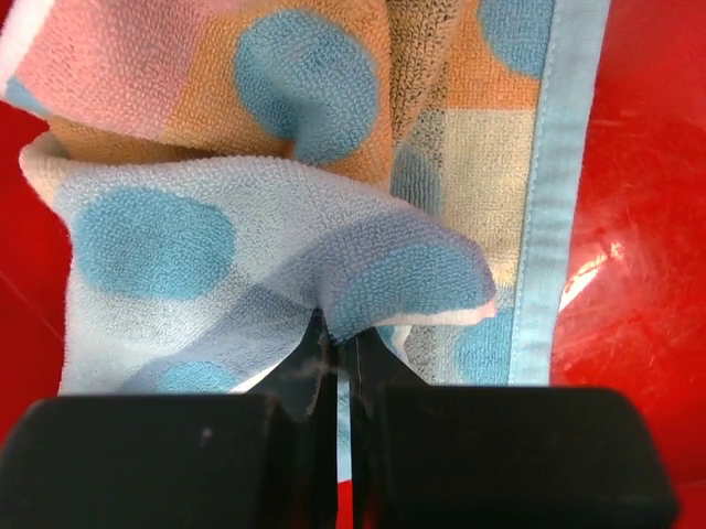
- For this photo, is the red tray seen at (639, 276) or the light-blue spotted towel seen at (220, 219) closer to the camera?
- Looks like the light-blue spotted towel.
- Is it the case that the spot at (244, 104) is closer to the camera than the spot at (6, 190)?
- yes
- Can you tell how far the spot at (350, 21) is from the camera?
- 117 mm or so.
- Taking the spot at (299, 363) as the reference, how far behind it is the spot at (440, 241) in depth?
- 33 mm farther.
